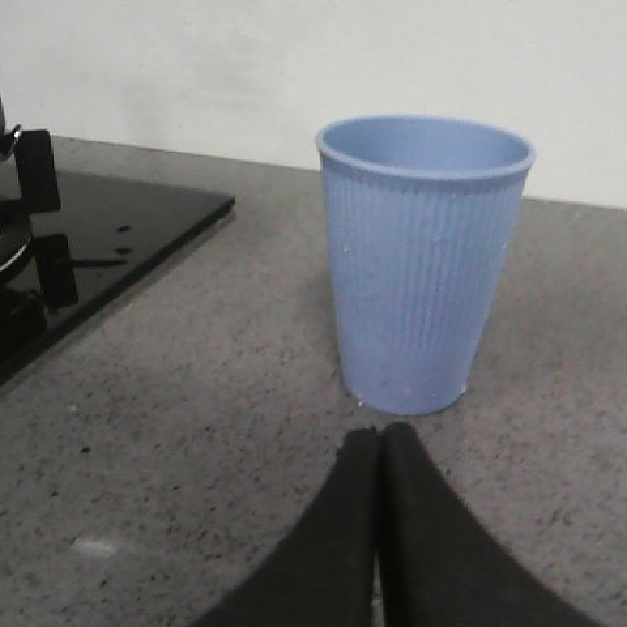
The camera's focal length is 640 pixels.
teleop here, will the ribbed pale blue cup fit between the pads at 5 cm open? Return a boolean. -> False
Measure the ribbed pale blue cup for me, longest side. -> About 12.1 cm.
